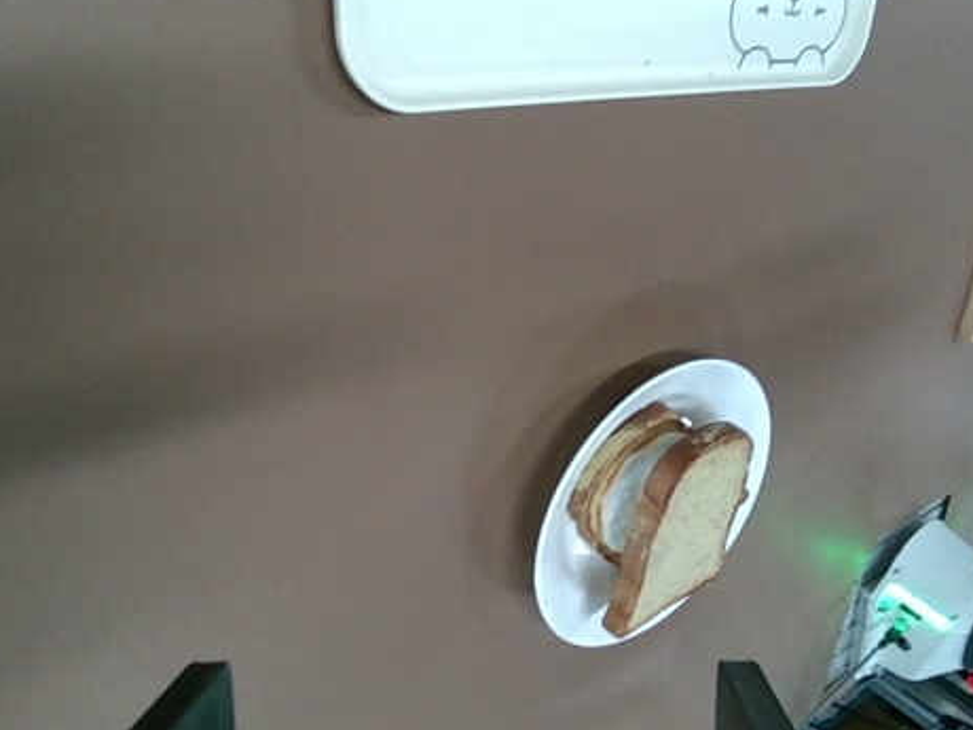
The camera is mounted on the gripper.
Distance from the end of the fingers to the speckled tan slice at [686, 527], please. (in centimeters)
39.0 cm

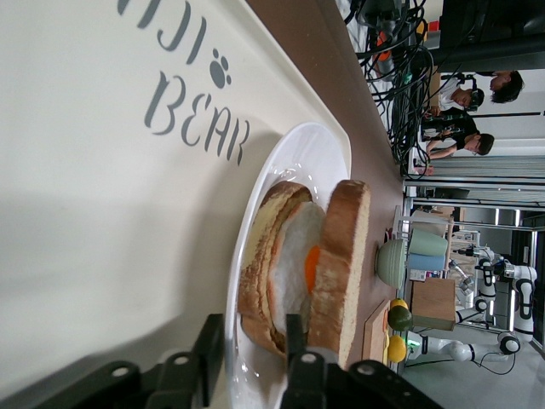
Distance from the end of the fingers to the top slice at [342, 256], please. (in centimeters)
6.0 cm

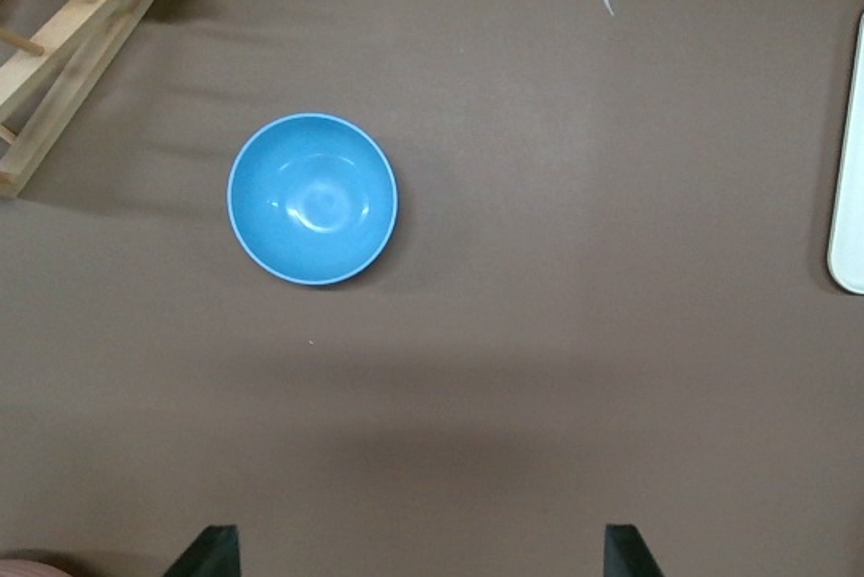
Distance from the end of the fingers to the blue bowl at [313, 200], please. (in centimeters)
41.1 cm

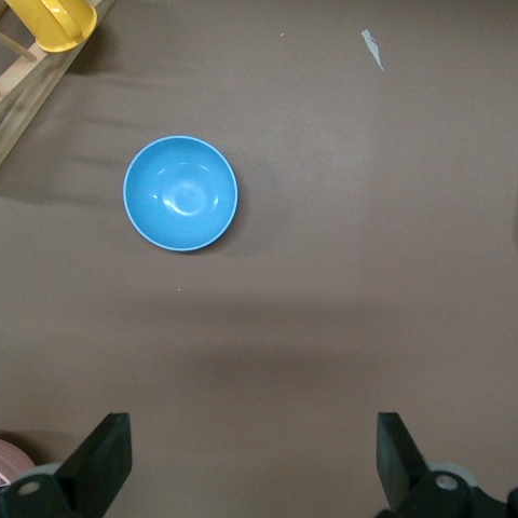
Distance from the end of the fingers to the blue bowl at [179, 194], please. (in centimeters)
41.3 cm

